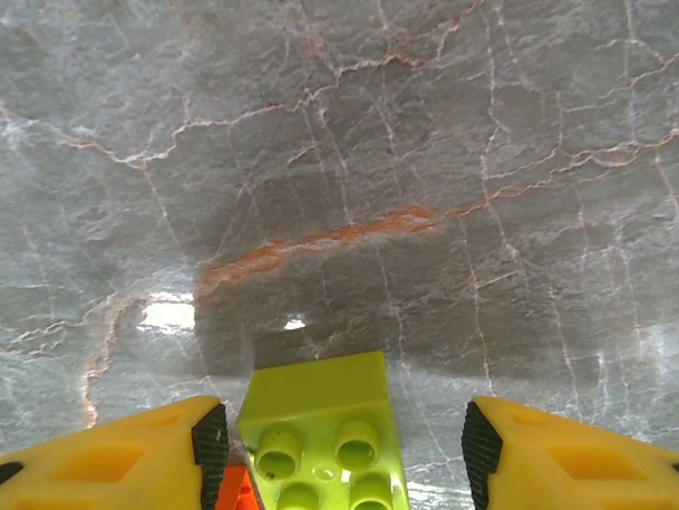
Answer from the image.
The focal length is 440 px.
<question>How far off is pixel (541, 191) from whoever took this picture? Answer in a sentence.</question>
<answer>The estimated depth of pixel (541, 191) from the camera is 8.9 cm.</answer>
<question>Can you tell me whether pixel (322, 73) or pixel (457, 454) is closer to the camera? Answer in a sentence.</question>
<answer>Measured from the camera, the closer of pixel (322, 73) and pixel (457, 454) is pixel (322, 73).</answer>
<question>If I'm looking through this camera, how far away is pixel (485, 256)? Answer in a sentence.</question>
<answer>From the viewpoint of this photo, pixel (485, 256) is 9.4 cm away.</answer>
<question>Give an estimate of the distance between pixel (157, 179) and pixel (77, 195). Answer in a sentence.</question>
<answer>A string stretched from pixel (157, 179) to pixel (77, 195) would measure 1.8 cm.</answer>
